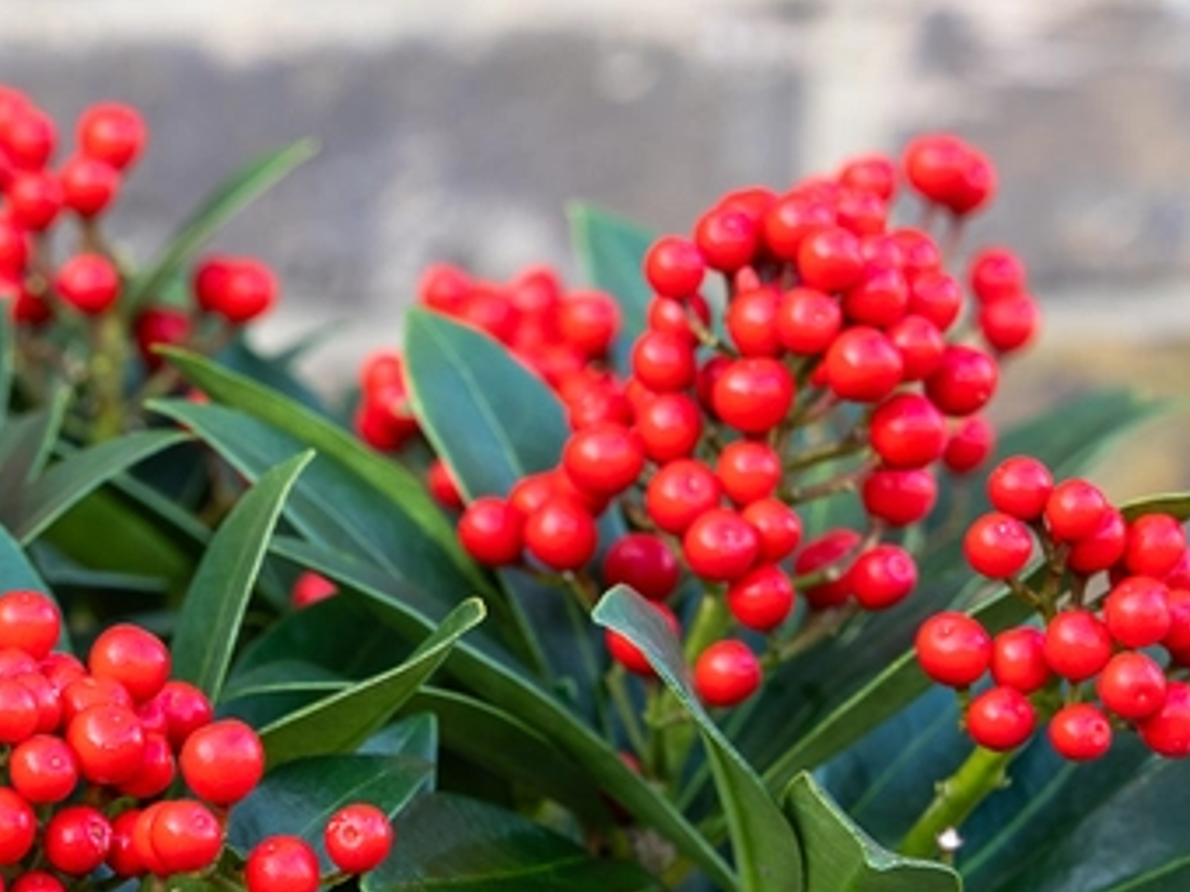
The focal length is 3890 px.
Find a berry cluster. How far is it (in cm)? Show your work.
Pixel: (757, 404)
Endpoints: (491, 564), (1002, 250)
Span in pixels = sqrt((1002 - 491)^2 + (564 - 250)^2) = 600 px
Actual span ≈ 7.4 cm
Depth = focal length * actual span / span in pixels = 3890 * 7.4 / 600 = 48.0 cm
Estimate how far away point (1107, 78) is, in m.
0.891
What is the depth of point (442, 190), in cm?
89.2
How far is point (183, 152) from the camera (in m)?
0.885
